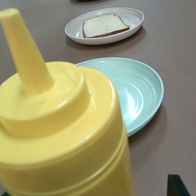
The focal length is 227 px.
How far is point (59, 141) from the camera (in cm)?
7.8
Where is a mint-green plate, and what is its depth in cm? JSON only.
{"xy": [137, 90], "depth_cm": 35.3}
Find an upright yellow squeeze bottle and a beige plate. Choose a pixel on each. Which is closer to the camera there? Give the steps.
Upright yellow squeeze bottle: pixel (58, 154), depth ~ 7.6 cm
Beige plate: pixel (131, 29), depth ~ 54.0 cm
Comparison: 7.6 < 54.0
Closer: upright yellow squeeze bottle
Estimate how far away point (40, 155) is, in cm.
7.6
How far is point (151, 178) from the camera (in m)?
0.241
